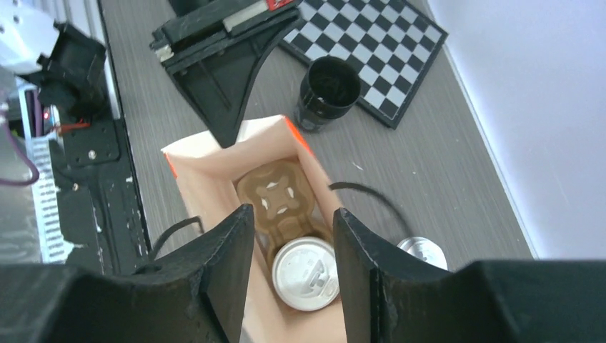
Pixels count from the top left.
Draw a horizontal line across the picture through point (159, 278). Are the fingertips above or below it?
above
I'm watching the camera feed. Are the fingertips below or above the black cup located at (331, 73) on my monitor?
below
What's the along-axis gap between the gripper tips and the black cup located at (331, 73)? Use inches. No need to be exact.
14
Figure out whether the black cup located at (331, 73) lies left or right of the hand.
right
